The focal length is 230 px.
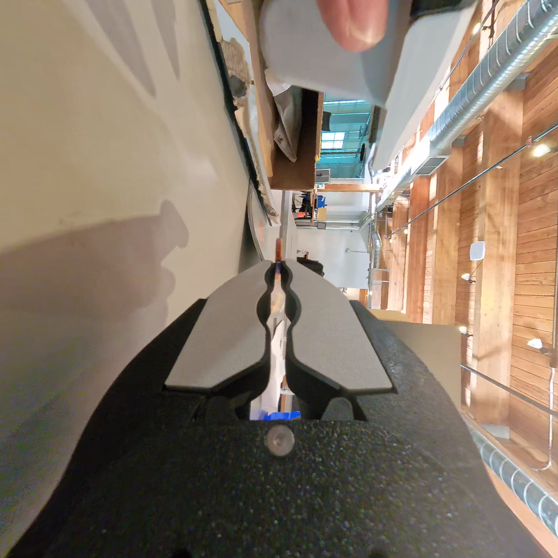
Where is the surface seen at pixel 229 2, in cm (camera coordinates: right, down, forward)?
(-3.6, -19.9, 16.9)

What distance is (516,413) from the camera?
9.457 ft

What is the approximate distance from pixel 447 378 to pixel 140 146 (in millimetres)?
907

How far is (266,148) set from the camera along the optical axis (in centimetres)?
34.9

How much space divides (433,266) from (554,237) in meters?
1.854

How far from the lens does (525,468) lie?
77.32 inches

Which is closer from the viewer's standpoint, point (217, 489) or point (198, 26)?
point (217, 489)

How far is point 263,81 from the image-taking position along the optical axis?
0.310 m

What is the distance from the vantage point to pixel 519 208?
3.022 meters

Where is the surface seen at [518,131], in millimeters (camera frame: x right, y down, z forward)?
(3116, -1918, 3044)

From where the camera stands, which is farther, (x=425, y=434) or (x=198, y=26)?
(x=198, y=26)

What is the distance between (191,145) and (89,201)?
9.1 cm

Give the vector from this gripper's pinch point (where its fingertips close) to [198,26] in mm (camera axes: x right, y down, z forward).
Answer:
(-53, -158, 11)

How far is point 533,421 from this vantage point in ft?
8.685

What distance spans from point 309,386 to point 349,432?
2.0 centimetres

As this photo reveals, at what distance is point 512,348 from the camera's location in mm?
2994

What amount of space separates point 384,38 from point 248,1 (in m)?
0.275

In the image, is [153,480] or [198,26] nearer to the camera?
[153,480]

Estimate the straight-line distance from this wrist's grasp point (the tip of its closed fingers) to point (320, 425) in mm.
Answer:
102

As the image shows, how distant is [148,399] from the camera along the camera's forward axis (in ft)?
0.197

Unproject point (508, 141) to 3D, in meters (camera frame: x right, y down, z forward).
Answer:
(3.000, -1.799, 3.061)

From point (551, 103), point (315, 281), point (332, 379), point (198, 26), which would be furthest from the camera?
point (551, 103)

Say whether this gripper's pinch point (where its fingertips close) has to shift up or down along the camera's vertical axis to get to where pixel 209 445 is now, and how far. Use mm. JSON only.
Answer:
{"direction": "down", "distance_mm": 44}

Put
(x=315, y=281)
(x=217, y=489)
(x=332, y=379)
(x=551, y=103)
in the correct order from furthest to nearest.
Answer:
(x=551, y=103)
(x=315, y=281)
(x=332, y=379)
(x=217, y=489)

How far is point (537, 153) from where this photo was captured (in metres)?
2.542

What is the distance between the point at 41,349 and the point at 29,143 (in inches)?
2.51

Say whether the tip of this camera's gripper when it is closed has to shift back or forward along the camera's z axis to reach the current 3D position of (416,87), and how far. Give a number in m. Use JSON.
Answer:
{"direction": "back", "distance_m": 0.070}
